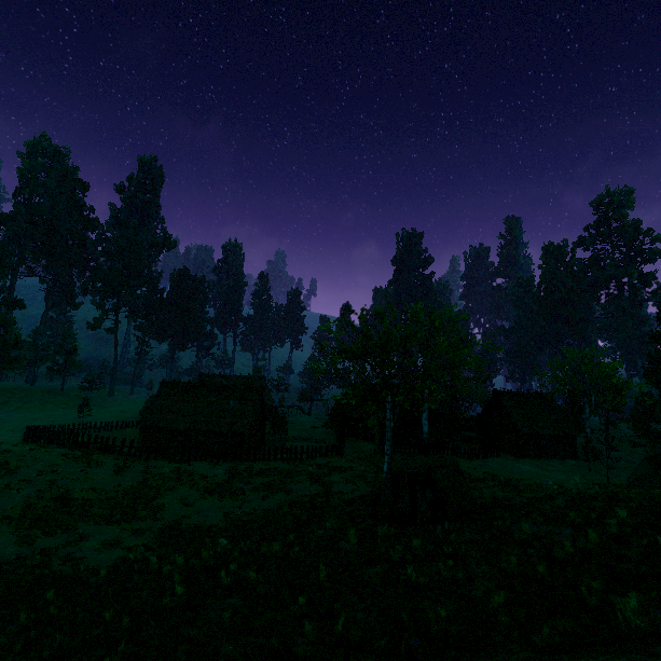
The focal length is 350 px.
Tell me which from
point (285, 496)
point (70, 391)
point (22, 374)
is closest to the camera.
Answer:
point (285, 496)

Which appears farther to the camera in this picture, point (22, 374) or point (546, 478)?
point (22, 374)

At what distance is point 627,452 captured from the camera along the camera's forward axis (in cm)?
5544

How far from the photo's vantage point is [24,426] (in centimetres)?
4226

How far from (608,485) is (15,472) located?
1615 inches

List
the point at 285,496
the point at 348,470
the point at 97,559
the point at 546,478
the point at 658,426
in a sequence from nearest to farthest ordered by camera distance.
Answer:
1. the point at 97,559
2. the point at 285,496
3. the point at 348,470
4. the point at 546,478
5. the point at 658,426

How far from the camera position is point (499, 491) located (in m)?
23.4

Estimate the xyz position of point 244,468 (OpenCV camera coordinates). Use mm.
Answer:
(-6792, 10826, 26835)

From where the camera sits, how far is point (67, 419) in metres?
48.3

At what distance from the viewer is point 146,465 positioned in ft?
82.4

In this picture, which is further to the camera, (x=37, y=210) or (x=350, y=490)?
(x=37, y=210)

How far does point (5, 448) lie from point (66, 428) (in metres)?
20.9

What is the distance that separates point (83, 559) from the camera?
12221 millimetres

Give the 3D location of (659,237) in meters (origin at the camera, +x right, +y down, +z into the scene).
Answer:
(71.84, -20.23, 76.97)

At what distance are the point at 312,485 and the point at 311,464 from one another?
7.46 m

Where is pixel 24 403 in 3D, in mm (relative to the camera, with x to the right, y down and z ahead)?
(-49468, 11866, 54679)

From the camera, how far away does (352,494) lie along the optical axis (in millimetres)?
19990

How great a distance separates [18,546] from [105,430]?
106 ft

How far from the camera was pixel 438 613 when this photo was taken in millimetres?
6643

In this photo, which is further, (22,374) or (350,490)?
(22,374)

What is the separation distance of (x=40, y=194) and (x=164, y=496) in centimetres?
8703

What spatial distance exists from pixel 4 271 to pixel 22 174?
29095 mm

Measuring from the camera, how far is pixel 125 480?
22.1 m
